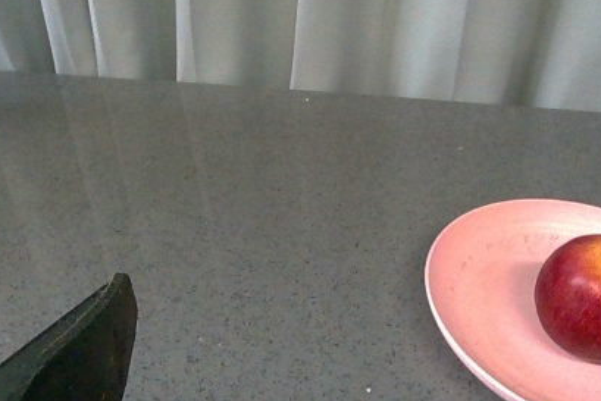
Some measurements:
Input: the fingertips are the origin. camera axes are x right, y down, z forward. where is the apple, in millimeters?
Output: 167, 33, 263
